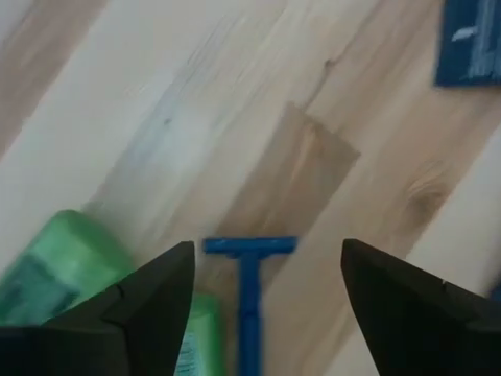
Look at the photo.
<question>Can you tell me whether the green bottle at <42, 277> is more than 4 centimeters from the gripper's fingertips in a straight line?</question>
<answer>Yes</answer>
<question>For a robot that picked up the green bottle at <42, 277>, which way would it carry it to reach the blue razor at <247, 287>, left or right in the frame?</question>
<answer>right</answer>
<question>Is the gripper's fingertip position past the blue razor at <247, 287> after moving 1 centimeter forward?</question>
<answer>No</answer>
